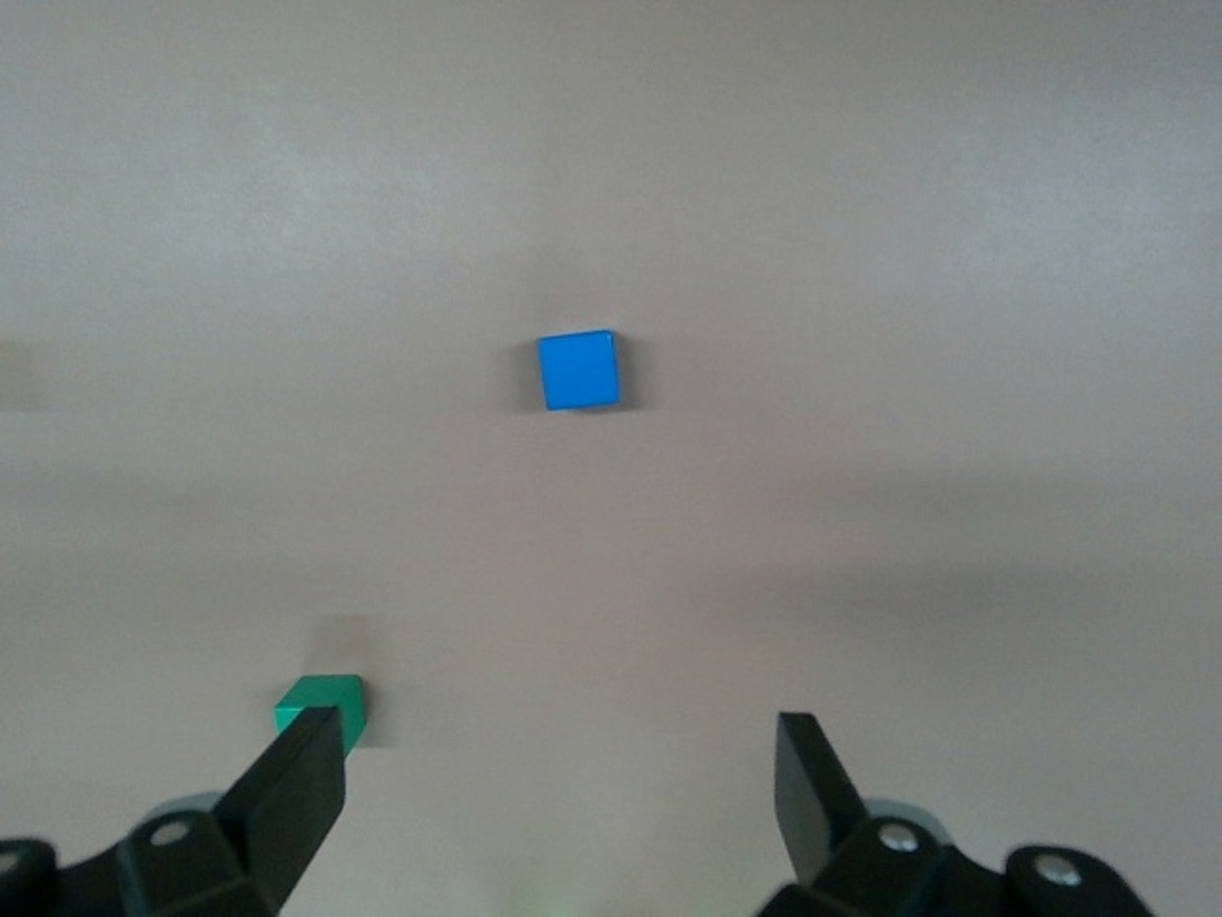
> With the gripper opened to 6.5 centimeters, will the royal blue matte cube seen at column 579, row 367 fit between the fingers? Answer yes or no.
Yes.
> How far is the green cube seen at column 340, row 692 from me, looking through this camera?
57.7 centimeters, roughly.
